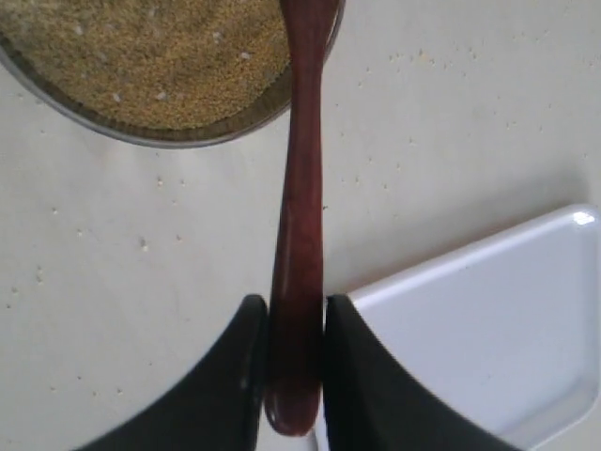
Prompt: Any idea how far the tray near x=488, y=318 is from the wooden spoon near x=301, y=188?
Options: 19.5 centimeters | 29.1 centimeters
Response: 29.1 centimeters

Prompt: How much more distant than the wooden spoon near x=301, y=188 is the tray near x=488, y=318?
Options: 7.1 centimeters | 23.8 centimeters | 3.9 centimeters | 13.0 centimeters
Response: 23.8 centimeters

Prompt: Along the viewing direction, how far away is the metal bowl near x=140, y=139?
Options: 8.4 centimeters | 17.2 centimeters
Response: 17.2 centimeters

Prompt: Work out how far the metal bowl near x=140, y=139 is from the point at x=384, y=406.
Options: 6.2 centimeters | 13.5 centimeters | 9.1 centimeters
Response: 13.5 centimeters

Prompt: What's the depth of the point at x=522, y=250 in this frame?
Options: 22.6 centimeters | 35.0 centimeters
Response: 35.0 centimeters

Prompt: Which one is closer up, the point at x=105, y=208 or the point at x=526, y=354?
Options: the point at x=526, y=354 | the point at x=105, y=208
Response: the point at x=105, y=208

Prompt: Based on this photo, what's the distance between the point at x=105, y=208 and the point at x=265, y=117?
Options: 26.9 centimeters | 16.4 centimeters | 9.9 centimeters
Response: 9.9 centimeters

Prompt: If you stretched a string from the point at x=526, y=354 straight to the point at x=64, y=59, how long would it be?
Options: 7.9 centimeters | 37.7 centimeters | 3.6 centimeters | 17.2 centimeters
Response: 37.7 centimeters

